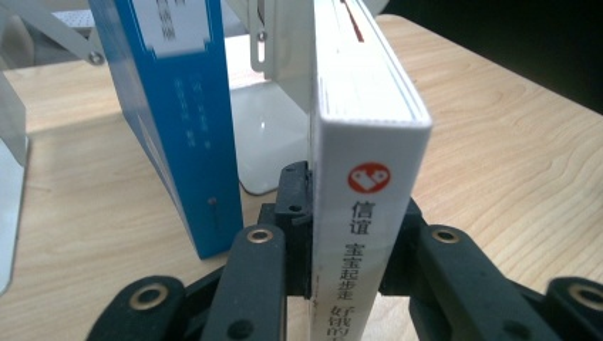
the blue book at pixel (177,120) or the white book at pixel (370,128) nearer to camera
the white book
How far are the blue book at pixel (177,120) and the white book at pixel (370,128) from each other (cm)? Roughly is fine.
8 centimeters
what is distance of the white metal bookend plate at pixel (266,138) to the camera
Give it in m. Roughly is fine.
0.25 meters
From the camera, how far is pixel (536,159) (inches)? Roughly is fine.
10 inches
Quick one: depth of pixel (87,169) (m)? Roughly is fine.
0.22 meters
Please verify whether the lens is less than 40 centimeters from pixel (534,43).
no
